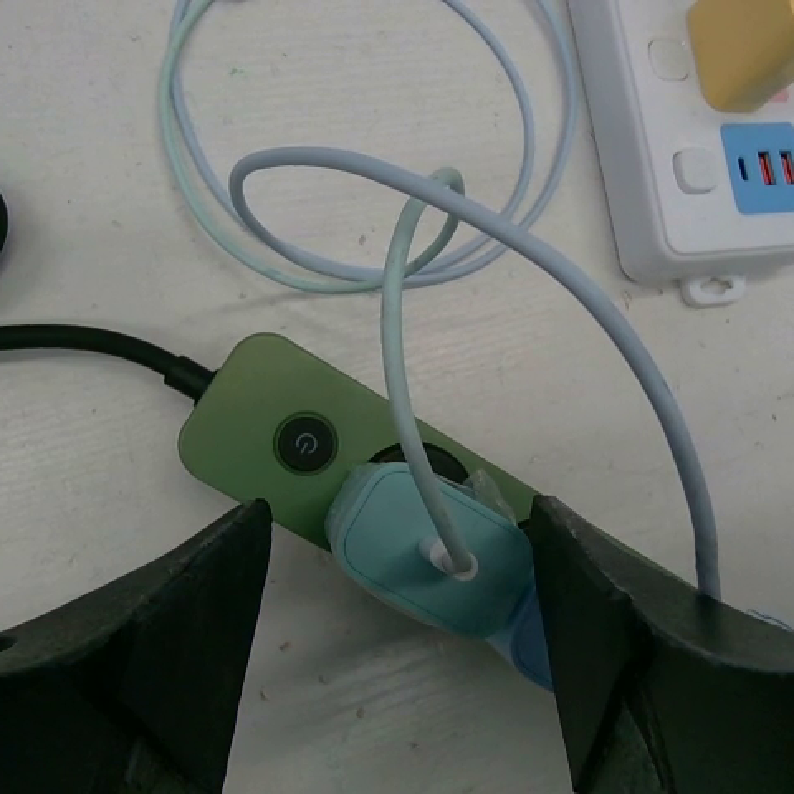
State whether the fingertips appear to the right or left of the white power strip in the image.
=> left
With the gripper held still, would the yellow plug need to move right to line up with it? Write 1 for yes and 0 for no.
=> 0
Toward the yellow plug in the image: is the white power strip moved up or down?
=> up
